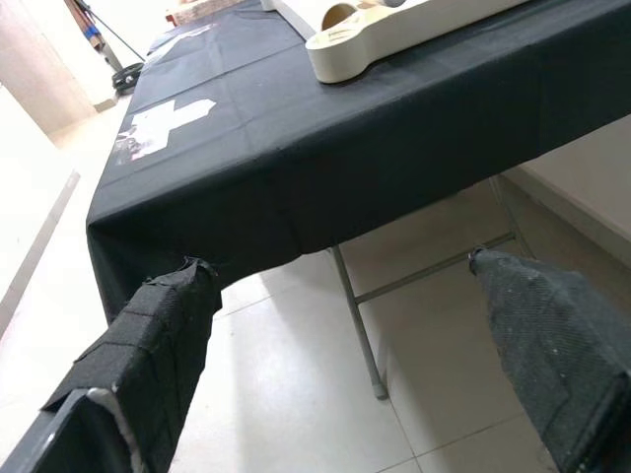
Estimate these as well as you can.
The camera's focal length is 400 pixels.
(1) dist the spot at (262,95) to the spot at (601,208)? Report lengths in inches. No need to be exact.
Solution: ~34 in.
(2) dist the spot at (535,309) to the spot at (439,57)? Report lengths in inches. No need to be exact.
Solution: ~14 in.
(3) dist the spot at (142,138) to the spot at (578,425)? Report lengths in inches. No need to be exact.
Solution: ~18 in.
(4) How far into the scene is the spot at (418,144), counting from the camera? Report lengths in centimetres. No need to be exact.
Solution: ~36 cm.
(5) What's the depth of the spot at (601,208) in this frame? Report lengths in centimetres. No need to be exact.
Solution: ~92 cm.
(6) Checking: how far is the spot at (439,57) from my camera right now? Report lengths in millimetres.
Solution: ~375 mm.
